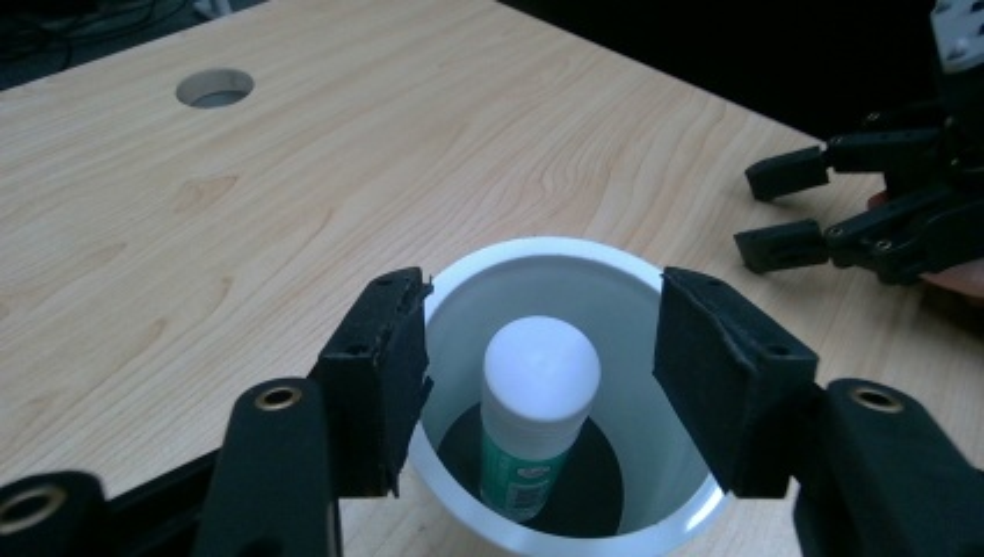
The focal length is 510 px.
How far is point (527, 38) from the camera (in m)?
0.42
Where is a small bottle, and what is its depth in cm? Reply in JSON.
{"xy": [541, 381], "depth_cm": 10.7}
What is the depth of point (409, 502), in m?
0.19
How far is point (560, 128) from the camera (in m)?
0.34
